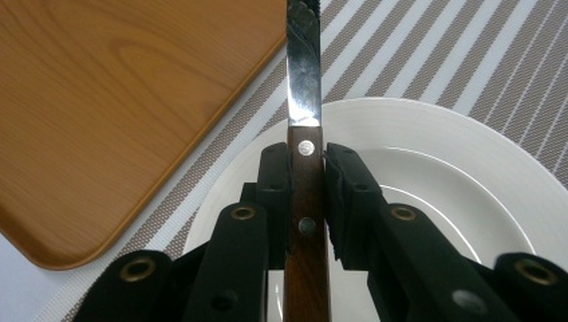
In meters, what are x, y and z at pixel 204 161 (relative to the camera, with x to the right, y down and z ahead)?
(-0.054, 0.000, 0.199)

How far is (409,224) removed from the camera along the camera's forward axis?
69mm

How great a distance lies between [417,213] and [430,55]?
0.616 feet

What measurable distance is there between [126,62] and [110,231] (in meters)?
0.126

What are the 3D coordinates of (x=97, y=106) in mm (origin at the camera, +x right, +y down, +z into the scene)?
(-136, -40, 212)

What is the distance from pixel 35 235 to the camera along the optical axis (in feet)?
0.612

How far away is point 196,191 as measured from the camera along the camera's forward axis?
7.62 inches

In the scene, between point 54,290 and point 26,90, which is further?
point 26,90

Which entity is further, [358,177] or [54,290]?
[54,290]

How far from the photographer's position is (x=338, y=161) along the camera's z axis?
0.094 m

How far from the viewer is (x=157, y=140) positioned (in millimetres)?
203

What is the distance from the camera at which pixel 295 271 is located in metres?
0.091

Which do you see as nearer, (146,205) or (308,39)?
(308,39)

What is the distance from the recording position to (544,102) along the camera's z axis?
0.202 meters

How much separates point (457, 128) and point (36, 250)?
10.52 inches

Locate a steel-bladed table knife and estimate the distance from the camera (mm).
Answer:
(304, 94), 107 mm

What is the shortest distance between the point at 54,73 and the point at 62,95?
2.3 cm

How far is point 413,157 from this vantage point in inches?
6.72
